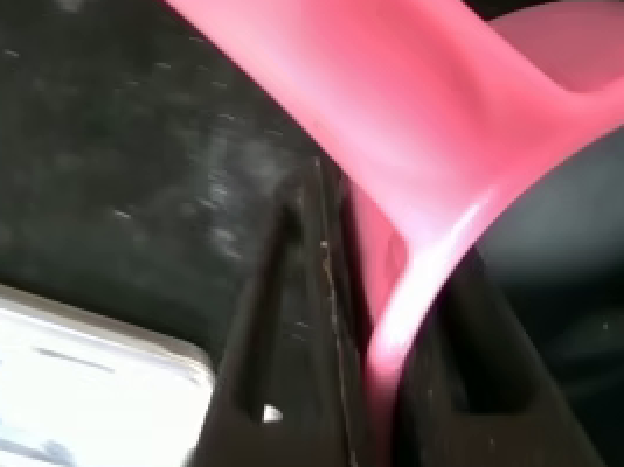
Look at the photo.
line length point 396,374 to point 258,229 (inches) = 4
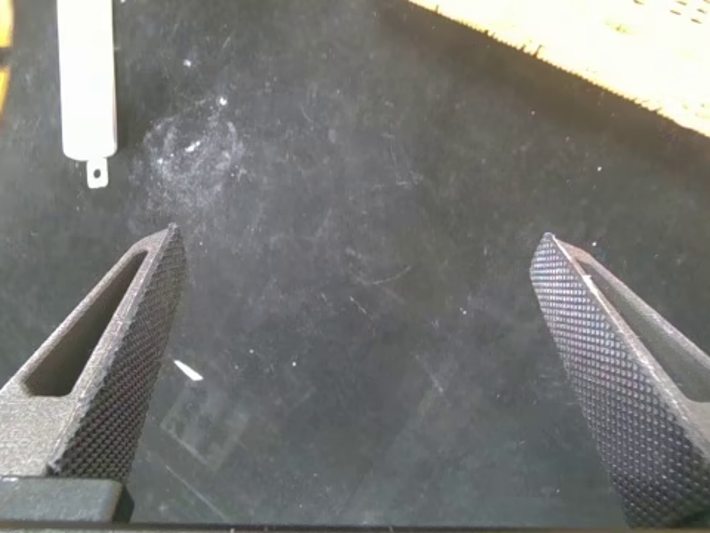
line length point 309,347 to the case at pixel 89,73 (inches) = 10
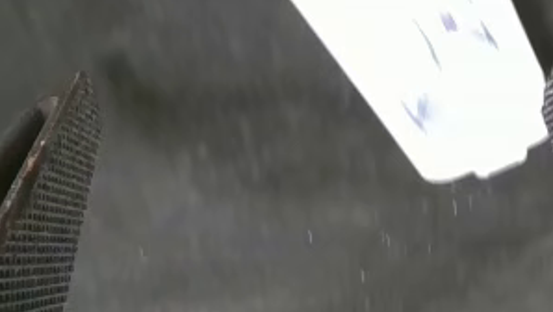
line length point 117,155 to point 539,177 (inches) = 5
